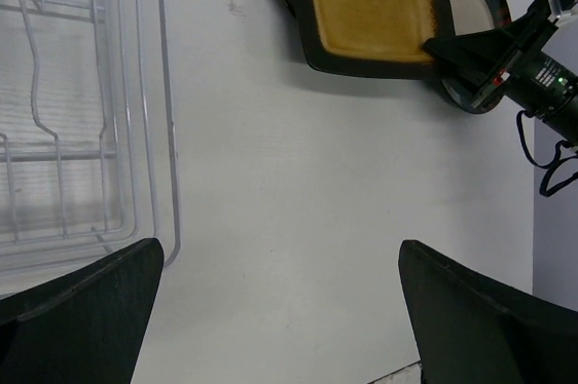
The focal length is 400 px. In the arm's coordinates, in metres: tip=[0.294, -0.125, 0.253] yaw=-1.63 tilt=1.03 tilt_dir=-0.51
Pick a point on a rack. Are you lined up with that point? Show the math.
Rack: at (69, 132)
Going straight down, the gripper lands at: (123, 218)
Offset right in the picture: about -0.042 m
Offset up in the picture: about 0.069 m
Picture right, in the arm's axes = (cos(yaw), sin(yaw)) = (cos(-1.63), sin(-1.63)) = (-0.059, -0.998)
Picture up, in the arm's axes = (-sin(yaw), cos(yaw)) = (0.998, -0.059)
Move = offset right * picture right + offset up * picture up = -0.042 * (-0.059, -0.998) + 0.069 * (0.998, -0.059) = (0.071, 0.038) m
New position = tip + move = (0.294, -0.125) + (0.071, 0.038) = (0.365, -0.087) m
Length of the move = sqrt(0.071^2 + 0.038^2) = 0.081 m
Lined up (within 0.02 m)? 0.081 >= 0.02, so no
